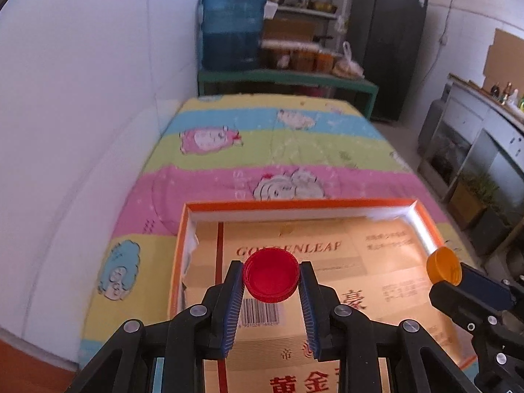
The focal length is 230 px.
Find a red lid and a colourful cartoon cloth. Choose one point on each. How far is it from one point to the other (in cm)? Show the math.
Red lid: pixel (272, 271), depth ≈ 12.3 cm
Colourful cartoon cloth: pixel (229, 147), depth ≈ 37.8 cm
Offset in the image plane ≈ 16.0 cm
Depth offset = 37.8 − 12.3 = 25.5 cm
Total distance = √(offset in the image plane² + depth offset²) = √(16.0² + 25.5²) = 30.1 cm
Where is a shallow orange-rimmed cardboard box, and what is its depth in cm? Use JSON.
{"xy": [369, 249], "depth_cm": 24.2}
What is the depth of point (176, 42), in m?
0.438
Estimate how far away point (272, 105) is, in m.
0.543
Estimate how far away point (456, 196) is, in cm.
101.2
